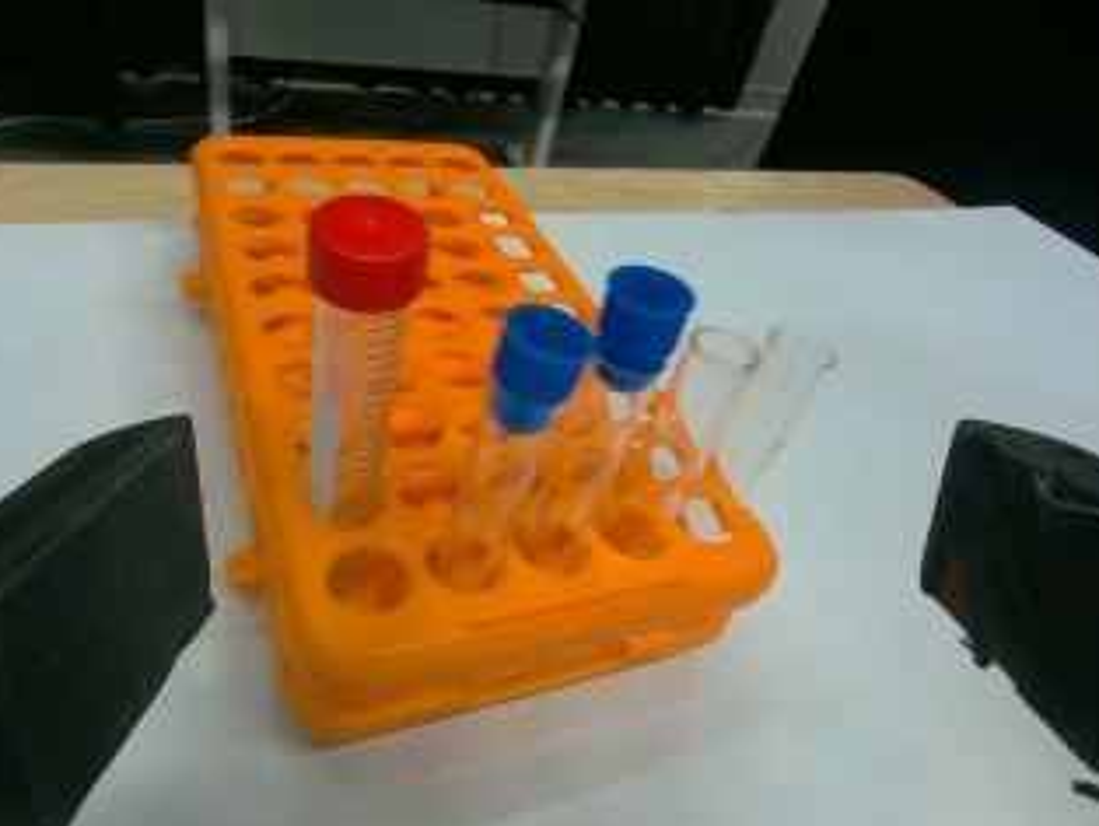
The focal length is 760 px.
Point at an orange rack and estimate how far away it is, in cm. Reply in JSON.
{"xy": [404, 652], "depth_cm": 15.7}
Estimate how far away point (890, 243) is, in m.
0.489
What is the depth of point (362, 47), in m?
1.590
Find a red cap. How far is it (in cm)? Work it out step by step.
Pixel: (365, 232)
Edge pixels: (309, 253), (425, 253)
Span in the image = 425 - 309 = 116 px
Actual span ~ 1.9 cm
Depth = focal length * actual span / span in the image = 760 * 1.9 / 116 = 12.4 cm
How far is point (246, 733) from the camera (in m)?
0.183
